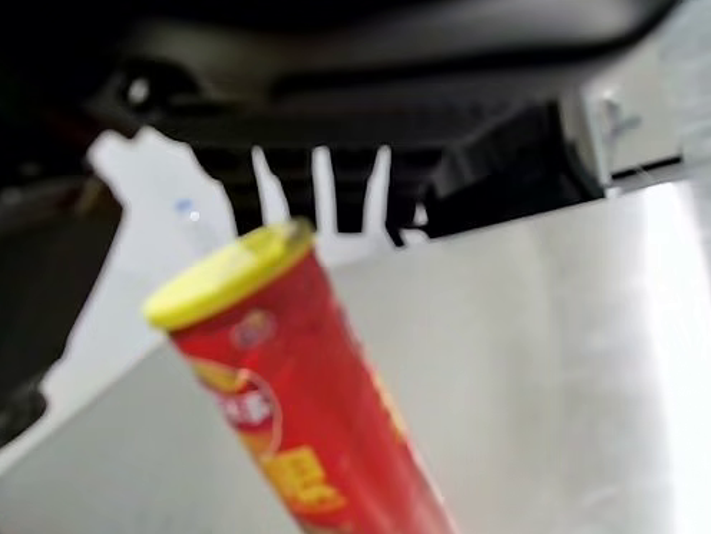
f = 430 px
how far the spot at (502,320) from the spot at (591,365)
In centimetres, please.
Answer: About 9.1 cm.
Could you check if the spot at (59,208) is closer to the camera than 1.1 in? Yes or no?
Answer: No.
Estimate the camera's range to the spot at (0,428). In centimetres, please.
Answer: About 9.0 cm.
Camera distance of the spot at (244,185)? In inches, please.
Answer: About 5.0 in.
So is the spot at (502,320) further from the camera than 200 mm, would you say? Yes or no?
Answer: Yes.
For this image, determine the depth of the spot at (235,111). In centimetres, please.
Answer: About 6.7 cm.
